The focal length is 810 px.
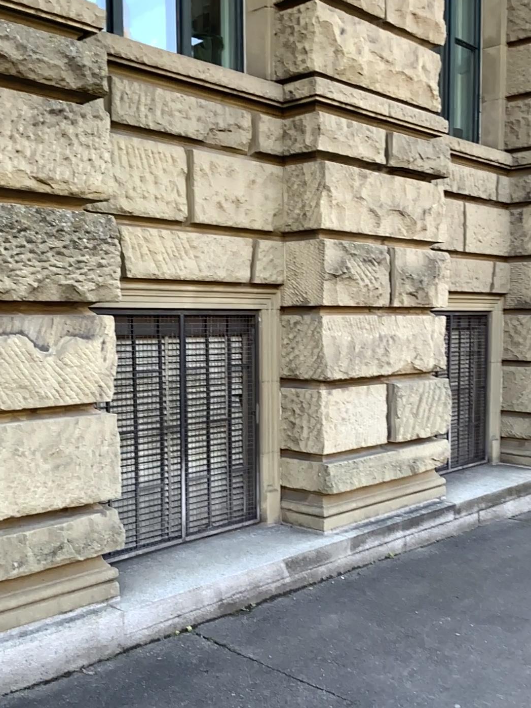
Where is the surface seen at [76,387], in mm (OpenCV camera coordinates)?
(-932, 170, 4005)

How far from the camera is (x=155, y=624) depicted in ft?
13.7

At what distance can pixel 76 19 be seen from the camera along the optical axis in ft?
13.0

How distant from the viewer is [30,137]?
378 centimetres

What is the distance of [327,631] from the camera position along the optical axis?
4.35 m

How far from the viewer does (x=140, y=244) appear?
467 cm

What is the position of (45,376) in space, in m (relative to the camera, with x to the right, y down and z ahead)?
(-1.05, 0.11, 3.88)

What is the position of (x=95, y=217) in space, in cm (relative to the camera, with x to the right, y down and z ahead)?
(-85, -68, 408)

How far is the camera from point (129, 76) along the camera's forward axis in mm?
4647

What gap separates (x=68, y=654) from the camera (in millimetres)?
3831

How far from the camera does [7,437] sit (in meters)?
3.76

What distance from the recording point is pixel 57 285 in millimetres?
3863

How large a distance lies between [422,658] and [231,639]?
0.99 meters
